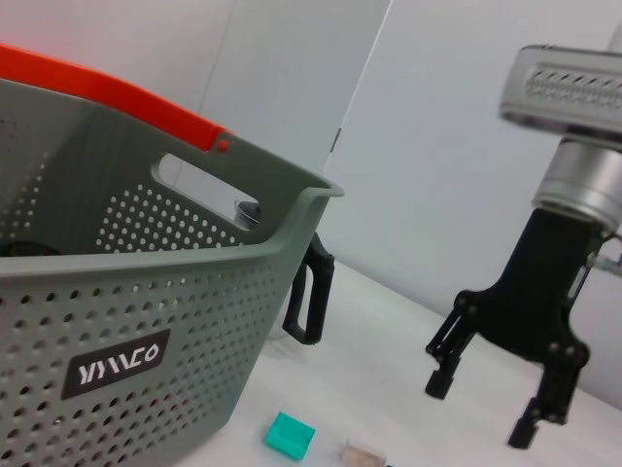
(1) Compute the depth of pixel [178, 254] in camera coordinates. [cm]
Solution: 26.5 cm
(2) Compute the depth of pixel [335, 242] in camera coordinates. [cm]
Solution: 100.9 cm
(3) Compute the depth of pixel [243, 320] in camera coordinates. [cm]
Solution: 35.8 cm
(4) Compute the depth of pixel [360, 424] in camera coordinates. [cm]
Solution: 51.9 cm
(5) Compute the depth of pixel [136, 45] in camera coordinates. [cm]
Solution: 53.1 cm
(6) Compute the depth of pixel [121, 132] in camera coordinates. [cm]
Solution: 49.3 cm
